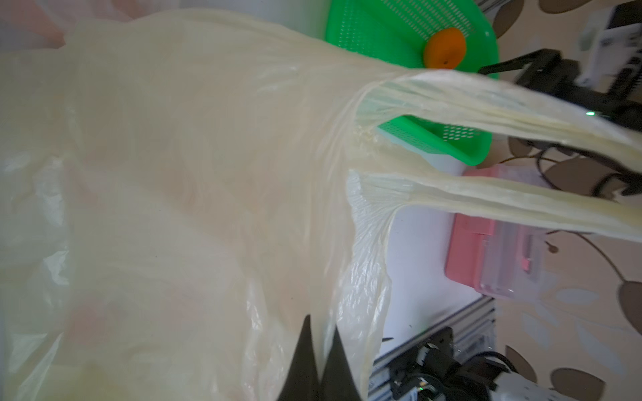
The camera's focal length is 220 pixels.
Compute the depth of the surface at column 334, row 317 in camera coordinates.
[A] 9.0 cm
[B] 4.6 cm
[A] 9.0 cm
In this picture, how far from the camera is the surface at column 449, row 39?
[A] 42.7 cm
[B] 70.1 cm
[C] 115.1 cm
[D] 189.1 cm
[A] 42.7 cm
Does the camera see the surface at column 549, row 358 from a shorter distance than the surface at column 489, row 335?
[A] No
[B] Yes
[B] Yes
